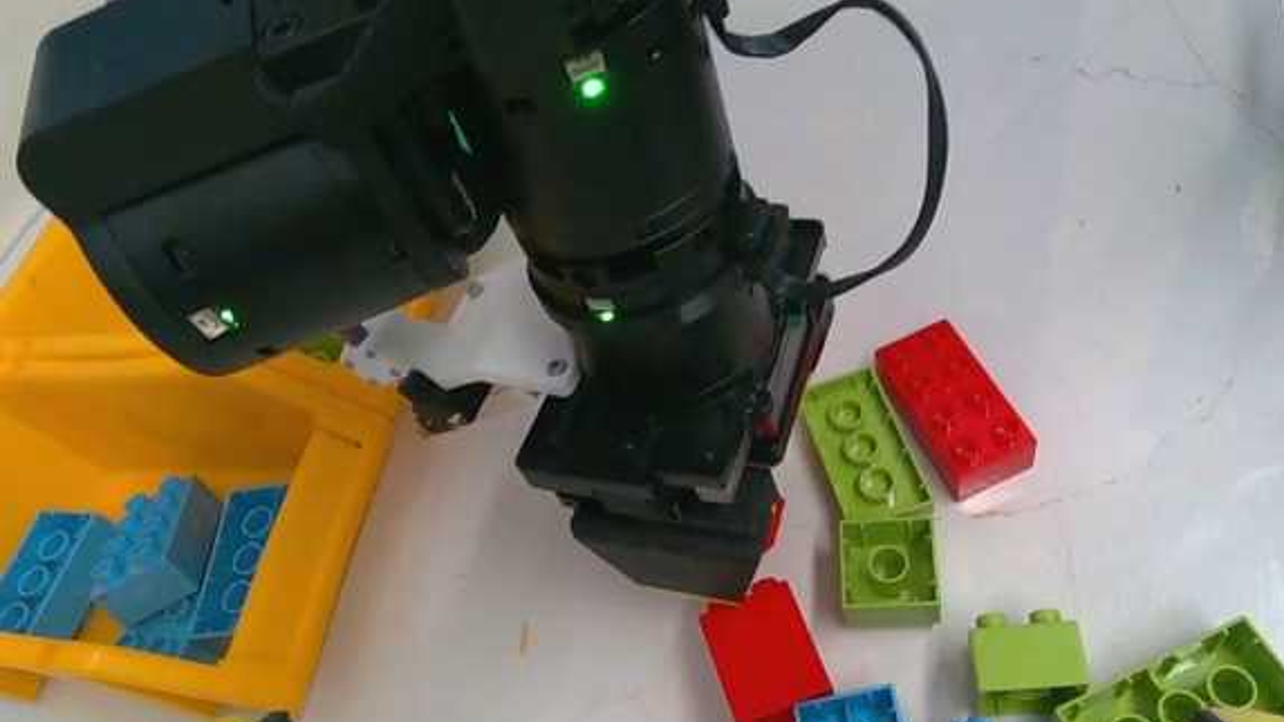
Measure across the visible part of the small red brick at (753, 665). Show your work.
Real size ≈ 3.2 cm
Edge pixels: (719, 680), (813, 642)
Size in the image = √((813 - 719)² + (680 - 642)²) = 101 px
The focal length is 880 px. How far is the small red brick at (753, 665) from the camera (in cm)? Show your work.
Depth = focal length × real size / size in the image = 880 × 3.2 / 101 = 27.9 cm
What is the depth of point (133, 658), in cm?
27.9
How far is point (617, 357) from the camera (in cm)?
22.1
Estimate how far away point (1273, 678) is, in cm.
25.0
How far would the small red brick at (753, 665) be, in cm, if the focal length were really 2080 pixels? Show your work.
Depth = focal length × real size / size in the image = 2080 × 3.2 / 101 = 65.9 cm
